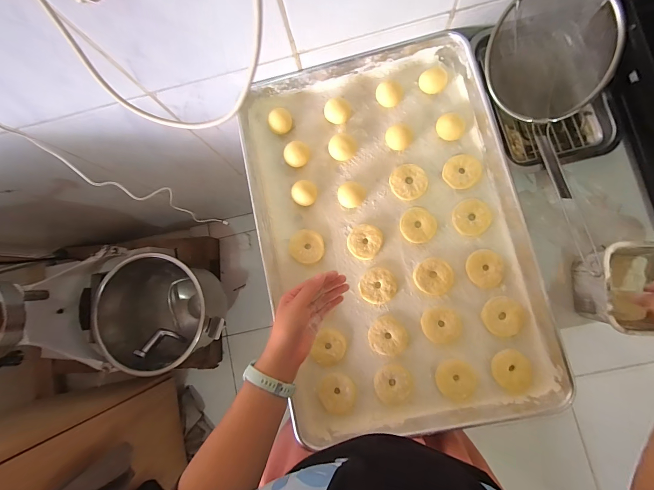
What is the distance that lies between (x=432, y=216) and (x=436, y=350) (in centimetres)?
21.4

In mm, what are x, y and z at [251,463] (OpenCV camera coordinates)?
(-87, 253, 364)

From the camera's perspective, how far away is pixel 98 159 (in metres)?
0.682

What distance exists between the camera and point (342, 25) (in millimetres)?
466

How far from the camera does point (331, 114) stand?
545 millimetres

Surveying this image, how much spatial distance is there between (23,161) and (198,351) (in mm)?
789

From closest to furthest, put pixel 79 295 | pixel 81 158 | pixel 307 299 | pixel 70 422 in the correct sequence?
pixel 307 299 → pixel 81 158 → pixel 70 422 → pixel 79 295

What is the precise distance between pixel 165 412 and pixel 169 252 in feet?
1.887

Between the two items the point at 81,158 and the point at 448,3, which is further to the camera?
the point at 81,158

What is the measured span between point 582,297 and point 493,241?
142mm

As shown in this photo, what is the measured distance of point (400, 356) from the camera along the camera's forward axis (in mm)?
503

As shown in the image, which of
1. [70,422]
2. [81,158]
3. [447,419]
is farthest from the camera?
[70,422]

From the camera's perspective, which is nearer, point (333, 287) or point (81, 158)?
point (333, 287)

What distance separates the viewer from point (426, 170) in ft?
1.777

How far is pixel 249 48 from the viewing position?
46.0 centimetres

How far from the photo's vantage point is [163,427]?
3.626 ft

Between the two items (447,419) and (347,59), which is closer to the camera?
(447,419)

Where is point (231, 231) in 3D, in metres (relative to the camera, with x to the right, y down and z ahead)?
(-0.398, -0.055, 1.312)

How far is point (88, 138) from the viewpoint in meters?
0.629

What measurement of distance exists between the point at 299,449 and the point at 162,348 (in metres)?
0.818

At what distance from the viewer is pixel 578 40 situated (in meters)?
0.501

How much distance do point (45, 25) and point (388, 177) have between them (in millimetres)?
527

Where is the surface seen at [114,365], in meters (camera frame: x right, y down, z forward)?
(-0.654, 0.372, 0.971)
